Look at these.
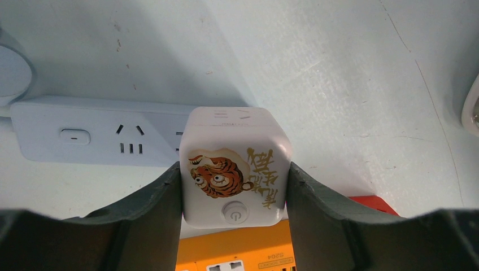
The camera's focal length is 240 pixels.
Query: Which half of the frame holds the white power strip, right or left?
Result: left
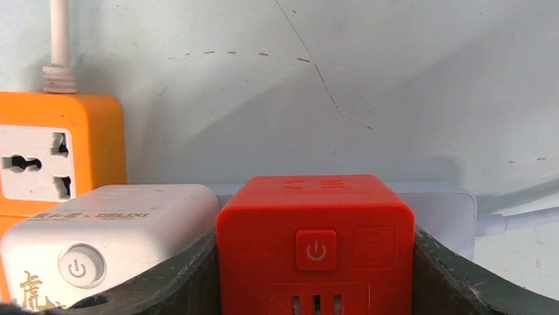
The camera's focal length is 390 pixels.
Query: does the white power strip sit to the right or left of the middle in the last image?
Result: right
